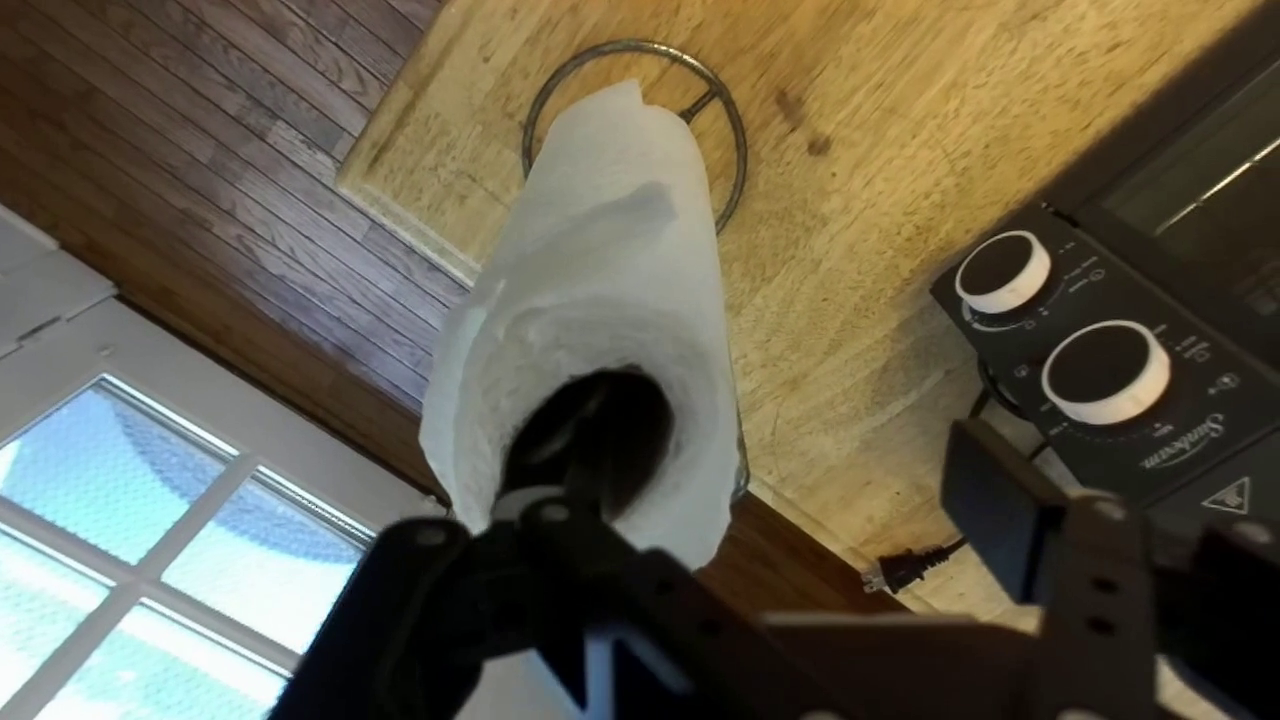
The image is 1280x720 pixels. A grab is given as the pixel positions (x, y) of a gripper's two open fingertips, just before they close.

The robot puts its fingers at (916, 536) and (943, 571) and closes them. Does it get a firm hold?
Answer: Yes

